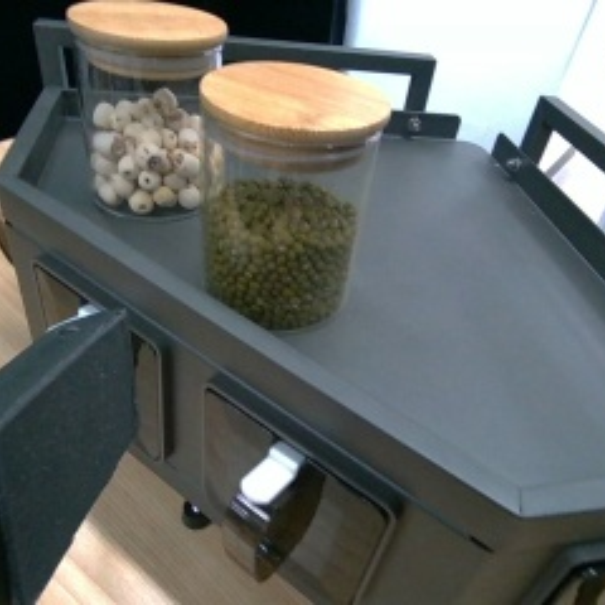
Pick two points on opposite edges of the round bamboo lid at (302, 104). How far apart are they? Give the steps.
Real size ≈ 6.2 cm
Opposite edges: (203, 93), (389, 114)
Size in the image = √((389 − 203)² + (114 − 93)²) = 187 px
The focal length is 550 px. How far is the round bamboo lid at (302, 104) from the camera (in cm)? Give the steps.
Depth = focal length × real size / size in the image = 550 × 6.2 / 187 = 18.2 cm
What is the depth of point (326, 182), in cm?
18.3
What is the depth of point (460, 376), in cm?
21.7
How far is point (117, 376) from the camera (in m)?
0.090
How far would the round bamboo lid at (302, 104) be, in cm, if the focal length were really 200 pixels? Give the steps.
Depth = focal length × real size / size in the image = 200 × 6.2 / 187 = 6.6 cm
